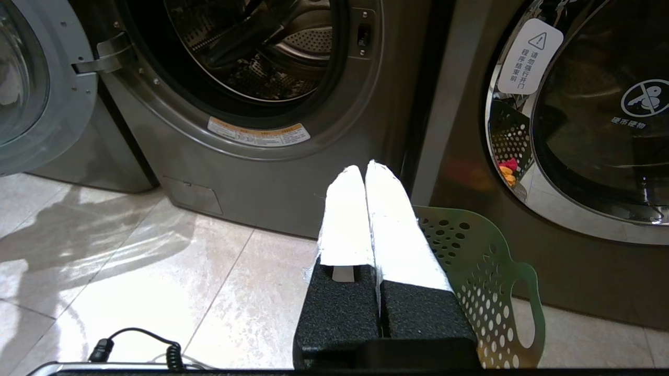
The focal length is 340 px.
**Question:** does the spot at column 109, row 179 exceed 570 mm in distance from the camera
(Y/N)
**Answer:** Y

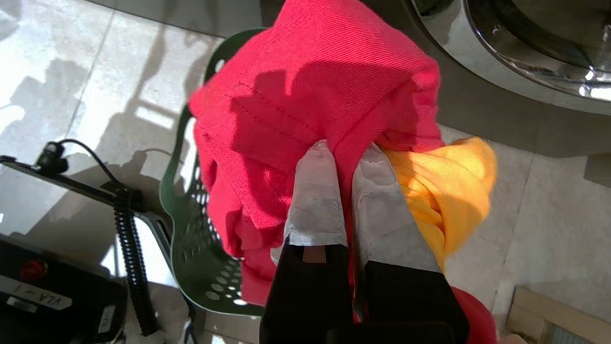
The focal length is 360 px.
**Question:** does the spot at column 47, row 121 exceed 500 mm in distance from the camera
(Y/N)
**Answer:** Y

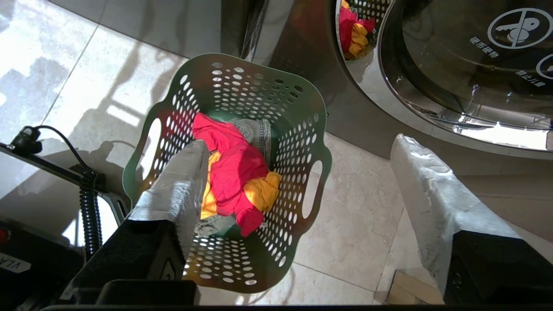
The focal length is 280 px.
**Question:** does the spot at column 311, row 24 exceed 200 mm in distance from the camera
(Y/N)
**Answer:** Y

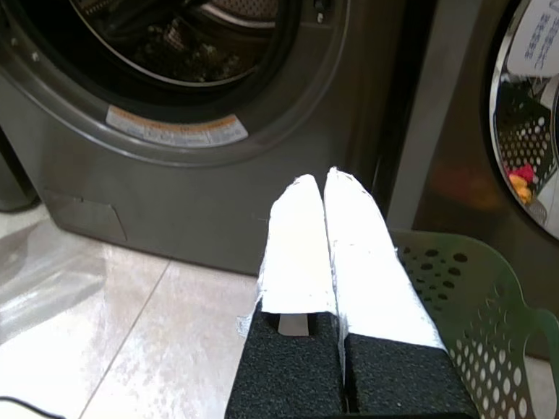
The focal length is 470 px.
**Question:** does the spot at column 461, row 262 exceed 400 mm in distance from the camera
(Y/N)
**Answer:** Y

